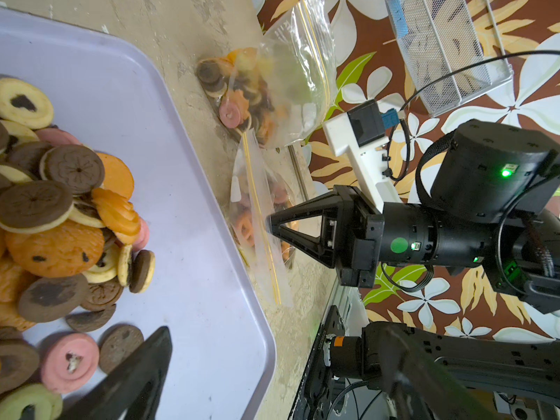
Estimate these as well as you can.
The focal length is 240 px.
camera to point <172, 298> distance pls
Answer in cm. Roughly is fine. About 22 cm.
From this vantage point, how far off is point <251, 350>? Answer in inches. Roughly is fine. About 11 in.
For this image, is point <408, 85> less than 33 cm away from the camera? No.
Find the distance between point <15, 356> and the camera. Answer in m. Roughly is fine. About 0.12 m.
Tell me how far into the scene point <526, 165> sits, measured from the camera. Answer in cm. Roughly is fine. About 16 cm.
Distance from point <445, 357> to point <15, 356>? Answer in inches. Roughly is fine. About 18 in.
